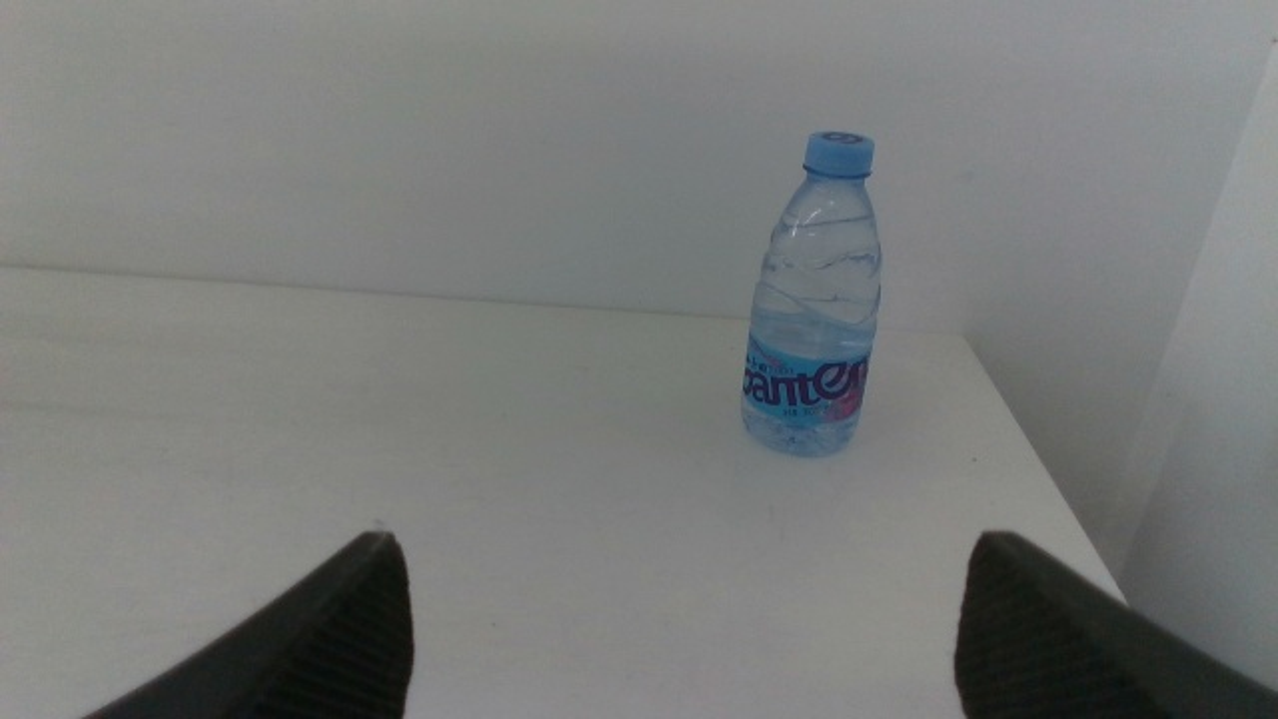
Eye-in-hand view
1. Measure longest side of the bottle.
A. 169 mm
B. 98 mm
A
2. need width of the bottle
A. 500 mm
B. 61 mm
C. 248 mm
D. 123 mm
B
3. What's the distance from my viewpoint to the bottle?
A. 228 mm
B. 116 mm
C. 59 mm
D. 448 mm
D
